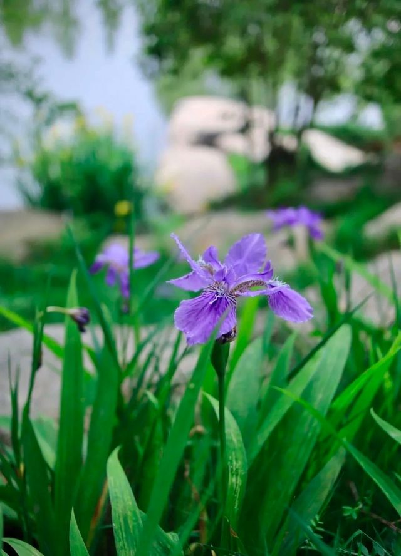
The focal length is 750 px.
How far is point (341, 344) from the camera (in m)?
0.61
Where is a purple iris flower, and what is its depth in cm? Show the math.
Location: (232, 288)
Opposite edges: (180, 302), (286, 283)
Apparent size = sqrt((286 - 180)**2 + (302 - 283)**2) = 108 px
True size ~ 7.6 cm
Depth = focal length * true size / apparent size = 750 * 7.6 / 108 = 52.8 cm
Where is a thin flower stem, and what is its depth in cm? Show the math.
Location: (220, 371)
Opposite edges: (216, 341), (223, 542)
Apparent size = sqrt((223 - 216)**2 + (542 - 341)**2) = 201 px
True size ~ 14.0 cm
Depth = focal length * true size / apparent size = 750 * 14.0 / 201 = 52.2 cm
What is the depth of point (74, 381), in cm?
60.1
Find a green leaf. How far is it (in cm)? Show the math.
Location: (300, 434)
Opposite edges: (268, 543), (347, 325)
Apparent size = sqrt((347 - 268)**2 + (543 - 325)**2) = 232 px
True size ~ 18.0 cm
Depth = focal length * true size / apparent size = 750 * 18.0 / 232 = 58.2 cm
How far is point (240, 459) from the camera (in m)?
0.55
